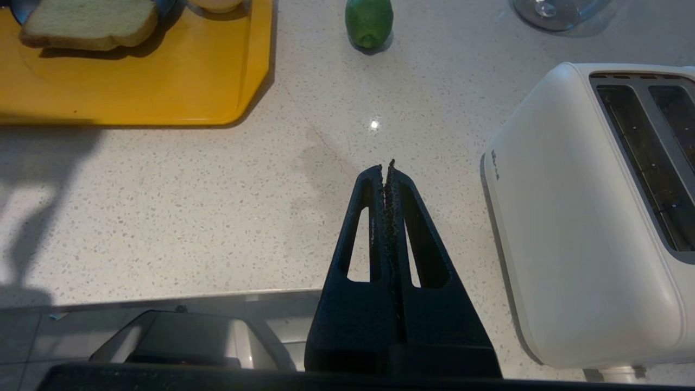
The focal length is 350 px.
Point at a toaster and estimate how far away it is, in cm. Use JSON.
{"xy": [591, 218], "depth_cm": 23.4}
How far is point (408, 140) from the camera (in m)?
0.411
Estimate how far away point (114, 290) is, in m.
0.316
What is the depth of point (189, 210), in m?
0.355
